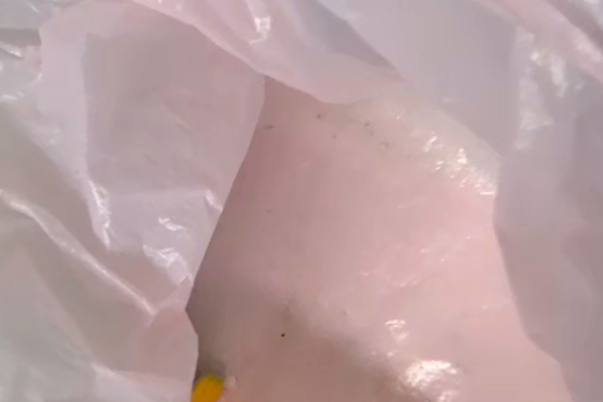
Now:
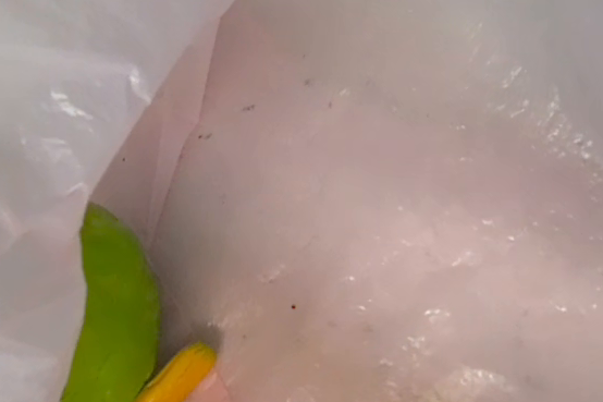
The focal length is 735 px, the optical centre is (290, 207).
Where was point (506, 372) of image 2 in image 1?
[451, 359]
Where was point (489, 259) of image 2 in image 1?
[434, 272]
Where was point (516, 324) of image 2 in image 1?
[448, 321]
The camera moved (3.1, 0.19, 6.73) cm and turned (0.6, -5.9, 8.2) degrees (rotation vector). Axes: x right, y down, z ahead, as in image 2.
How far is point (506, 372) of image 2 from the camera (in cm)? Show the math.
Match in image 1: (451, 359)
Lens distortion: small, but non-square pixels can throw off triangulation
Depth ≈ 20.1 cm
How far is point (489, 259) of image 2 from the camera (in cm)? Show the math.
Match in image 1: (434, 272)
Lens distortion: small
Without the rotation = (434, 272) rotated by (-0.6, 5.9, -8.2) degrees = (523, 254)
Parallax in x = 523 - 489 = 34 px
Pixels from centre = 523 - 290 = 233 px
Depth = (focal length * move right - pixels from centre * move ahead) / parallax = (735 * 3.1 - 233 * 6.73) / 34 = (2278.5 - 1568.09) / 34 = 710.41 / 34 = 20.9 cm
